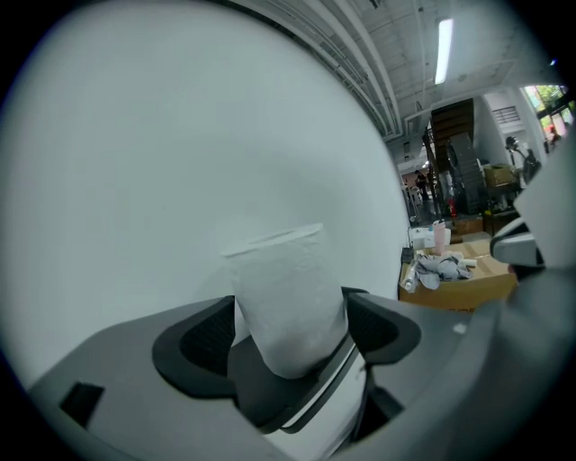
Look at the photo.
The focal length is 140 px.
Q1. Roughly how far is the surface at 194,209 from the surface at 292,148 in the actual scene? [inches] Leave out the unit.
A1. 7.6

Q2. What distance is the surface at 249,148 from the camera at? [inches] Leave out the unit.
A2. 6.6

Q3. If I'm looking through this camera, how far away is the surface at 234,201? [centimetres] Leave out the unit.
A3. 14.6

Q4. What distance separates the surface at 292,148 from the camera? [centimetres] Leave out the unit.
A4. 22.4

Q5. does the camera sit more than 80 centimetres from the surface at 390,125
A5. Yes.

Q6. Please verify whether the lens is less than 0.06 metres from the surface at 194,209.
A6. No.

